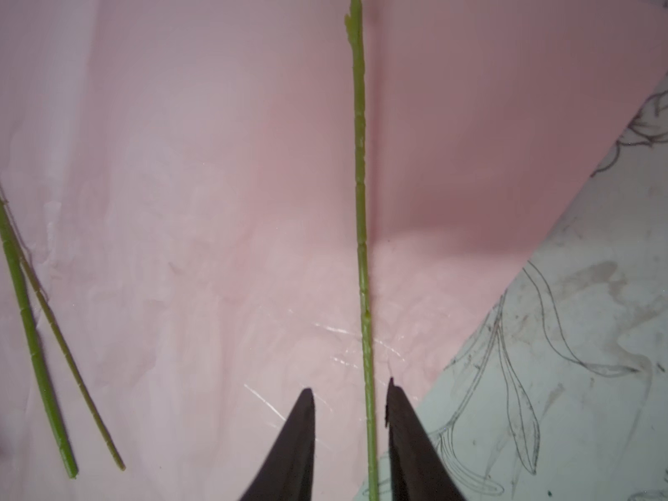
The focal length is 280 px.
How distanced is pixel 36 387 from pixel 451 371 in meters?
0.340

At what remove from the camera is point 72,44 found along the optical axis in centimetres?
17.3

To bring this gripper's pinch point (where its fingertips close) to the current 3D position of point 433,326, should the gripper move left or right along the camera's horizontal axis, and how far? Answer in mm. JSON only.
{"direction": "right", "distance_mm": 48}

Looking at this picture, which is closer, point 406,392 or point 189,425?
point 406,392

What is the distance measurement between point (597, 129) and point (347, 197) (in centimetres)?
10.8

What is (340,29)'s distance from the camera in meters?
0.128

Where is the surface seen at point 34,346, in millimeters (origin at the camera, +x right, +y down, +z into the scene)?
(-240, 72, 241)

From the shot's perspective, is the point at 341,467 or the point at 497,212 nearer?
the point at 497,212

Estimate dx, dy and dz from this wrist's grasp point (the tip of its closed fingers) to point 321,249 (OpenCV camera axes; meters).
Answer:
(-0.011, -0.049, 0.059)

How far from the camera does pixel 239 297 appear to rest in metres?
0.177

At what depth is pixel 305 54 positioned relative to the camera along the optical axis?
13.5 centimetres

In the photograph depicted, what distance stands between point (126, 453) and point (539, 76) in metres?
0.359

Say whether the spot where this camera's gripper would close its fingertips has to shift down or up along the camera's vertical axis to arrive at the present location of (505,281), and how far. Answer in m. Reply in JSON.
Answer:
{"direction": "up", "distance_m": 0.035}

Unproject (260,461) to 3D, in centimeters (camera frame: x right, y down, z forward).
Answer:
(-5.0, 13.6, 20.0)

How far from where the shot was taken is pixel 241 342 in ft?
0.602

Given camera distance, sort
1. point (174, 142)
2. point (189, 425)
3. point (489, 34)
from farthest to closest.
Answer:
point (189, 425) → point (174, 142) → point (489, 34)

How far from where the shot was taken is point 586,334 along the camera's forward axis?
0.124m

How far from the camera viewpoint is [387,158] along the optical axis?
0.441ft

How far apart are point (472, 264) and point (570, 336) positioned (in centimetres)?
5.4

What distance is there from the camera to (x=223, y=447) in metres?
0.207

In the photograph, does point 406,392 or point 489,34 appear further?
point 406,392

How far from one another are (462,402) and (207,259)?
0.542ft

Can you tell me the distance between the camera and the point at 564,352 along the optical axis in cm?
12.9

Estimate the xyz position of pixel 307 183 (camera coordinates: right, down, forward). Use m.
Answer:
(-0.014, -0.033, 0.149)

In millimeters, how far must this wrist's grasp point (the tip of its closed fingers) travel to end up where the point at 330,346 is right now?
70

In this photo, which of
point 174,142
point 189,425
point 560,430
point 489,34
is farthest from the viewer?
point 189,425

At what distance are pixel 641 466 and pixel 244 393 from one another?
0.708ft
